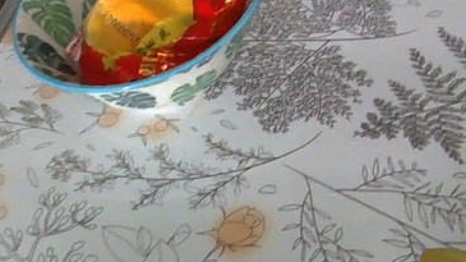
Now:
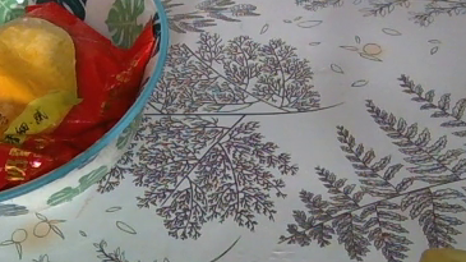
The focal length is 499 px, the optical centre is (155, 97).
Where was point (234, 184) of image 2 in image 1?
[317, 93]
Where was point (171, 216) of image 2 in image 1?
[265, 117]
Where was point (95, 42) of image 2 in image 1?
out of view
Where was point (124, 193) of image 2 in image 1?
[226, 100]
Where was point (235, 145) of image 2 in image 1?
[320, 63]
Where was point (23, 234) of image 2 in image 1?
[146, 129]
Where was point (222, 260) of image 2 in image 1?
[306, 148]
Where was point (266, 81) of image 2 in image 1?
[349, 13]
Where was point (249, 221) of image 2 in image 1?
[329, 120]
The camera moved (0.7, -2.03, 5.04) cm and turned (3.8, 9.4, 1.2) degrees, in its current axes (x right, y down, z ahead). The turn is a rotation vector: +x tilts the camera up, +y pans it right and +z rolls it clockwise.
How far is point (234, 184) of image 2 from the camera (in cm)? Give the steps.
Match in image 1: (317, 93)
Lens distortion: small
Corrected for the turn = (317, 93) rotated by (-3.8, -9.4, -1.2) degrees = (231, 123)
Parallax in y = 123 − 184 = -61 px
Pixels from centre = 123 − 97 = 26 px
Depth = (focal length × move down − pixels from centre × move ahead) ÷ parallax = (499 × (-2.03) − 26 × 5.04) ÷ (-61) = (-1012.97 − 131.04) ÷ (-61) = -1144.01 ÷ (-61) = 18.8 cm
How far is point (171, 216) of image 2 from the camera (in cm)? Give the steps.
Match in image 1: (265, 117)
Lens distortion: small
Corrected for the turn = (265, 117) rotated by (-3.8, -9.4, -1.2) degrees = (182, 148)
Parallax in y = 148 − 216 = -68 px
Pixels from centre = 148 − 97 = 51 px
Depth = (focal length × move down − pixels from centre × move ahead) ÷ parallax = (499 × (-2.03) − 51 × 5.04) ÷ (-68) = (-1012.97 − 257.04) ÷ (-68) = -1270.01 ÷ (-68) = 18.7 cm
